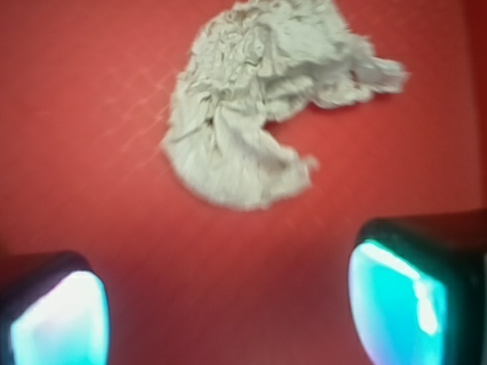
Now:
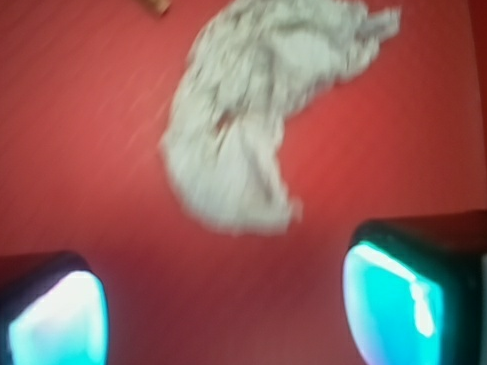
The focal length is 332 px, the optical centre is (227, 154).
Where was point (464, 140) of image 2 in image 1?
[456, 94]
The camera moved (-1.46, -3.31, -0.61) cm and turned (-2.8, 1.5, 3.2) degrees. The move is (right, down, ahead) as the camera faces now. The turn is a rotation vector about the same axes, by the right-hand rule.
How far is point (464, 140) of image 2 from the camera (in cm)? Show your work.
Same point in image 1: (456, 94)
Lens distortion: too large to triangulate
Depth by eye ≈ 15.0 cm
